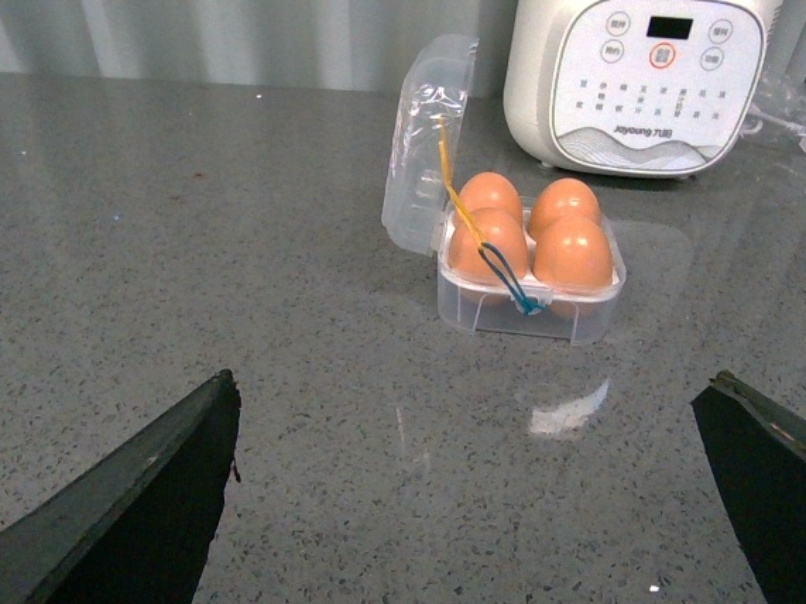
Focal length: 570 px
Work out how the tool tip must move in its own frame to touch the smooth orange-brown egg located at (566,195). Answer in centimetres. In the gripper's frame, the offset from the fingertips to the smooth orange-brown egg located at (566,195) is 7.9 cm to the right, 5.6 cm down and 23.1 cm forward.
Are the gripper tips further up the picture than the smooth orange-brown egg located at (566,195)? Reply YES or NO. NO.
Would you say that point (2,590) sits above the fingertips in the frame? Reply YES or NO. NO.
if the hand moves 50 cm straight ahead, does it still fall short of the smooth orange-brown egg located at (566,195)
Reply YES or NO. NO
